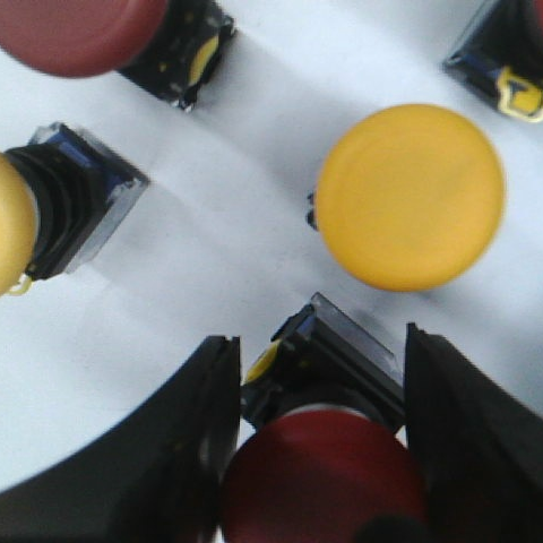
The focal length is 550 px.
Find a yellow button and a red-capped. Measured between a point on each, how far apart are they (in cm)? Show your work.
Yellow button: pixel (408, 192), depth ≈ 11.1 cm
Red-capped: pixel (321, 472), depth ≈ 9.5 cm
Difference across the image ≈ 5.2 cm
Depth difference = 11.1 - 9.5 = 1.6 cm
Straight-line distance = √(difference across the image² + depth difference²) = √(5.2² + 1.6²) = 5.4 cm
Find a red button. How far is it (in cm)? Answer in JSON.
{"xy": [69, 39], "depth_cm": 10.5}
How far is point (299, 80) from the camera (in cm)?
17.9
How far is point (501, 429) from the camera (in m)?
0.082
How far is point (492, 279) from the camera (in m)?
0.191
